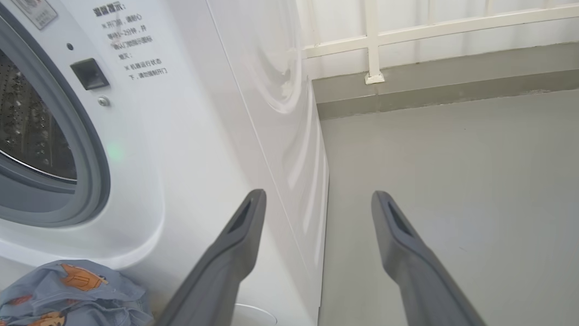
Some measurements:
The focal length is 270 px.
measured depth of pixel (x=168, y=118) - 0.200 meters
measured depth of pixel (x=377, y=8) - 0.834 meters
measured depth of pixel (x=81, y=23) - 0.166 meters
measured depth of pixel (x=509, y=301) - 0.395 meters
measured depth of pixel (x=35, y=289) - 0.274 meters
